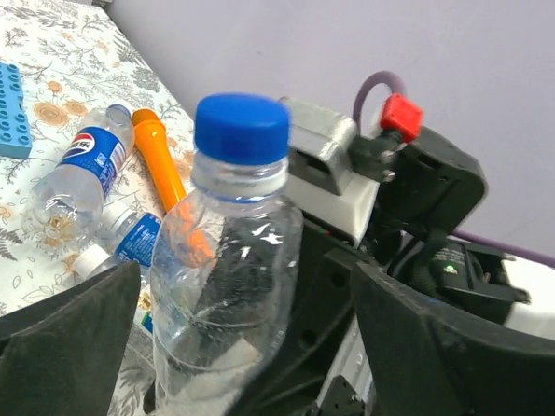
If you start at the white bottle cap @ (93,256) and move toward the blue-and-white bottle label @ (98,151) in the picture, do you go down or up?
Options: down | up
up

If the gripper wants to steer clear of the blue-and-white bottle label, which way should it move laterally?
Options: right | left
right

Would the blue cap @ (241,130) be too far for the gripper if its fingertips can move just 0.04 metres?
Options: Yes | No
Yes

Seen in this image, does the white bottle cap @ (93,256) lie right or left of the gripper?
Options: right | left
left

Is the white bottle cap @ (93,256) farther from the camera or closer to it than the blue cap @ (241,130)?
Options: closer | farther
farther

Compared with the blue cap @ (241,130), is the blue-and-white bottle label farther from the camera or closer to it?
Options: closer | farther
farther

